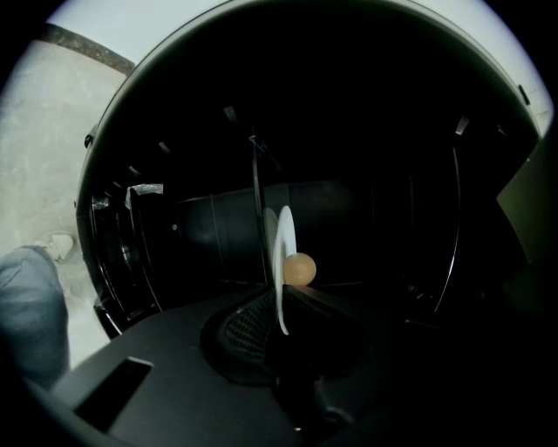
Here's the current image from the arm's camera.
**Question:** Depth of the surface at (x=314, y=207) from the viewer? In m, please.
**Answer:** About 0.295 m from the camera.

